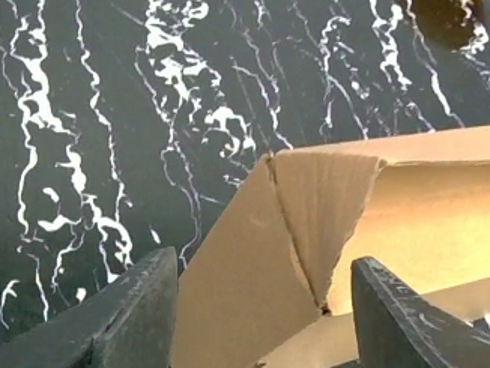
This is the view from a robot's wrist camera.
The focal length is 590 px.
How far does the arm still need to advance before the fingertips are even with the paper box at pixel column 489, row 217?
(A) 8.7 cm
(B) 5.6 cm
(B) 5.6 cm
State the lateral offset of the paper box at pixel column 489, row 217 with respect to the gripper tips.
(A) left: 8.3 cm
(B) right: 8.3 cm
(B) right: 8.3 cm
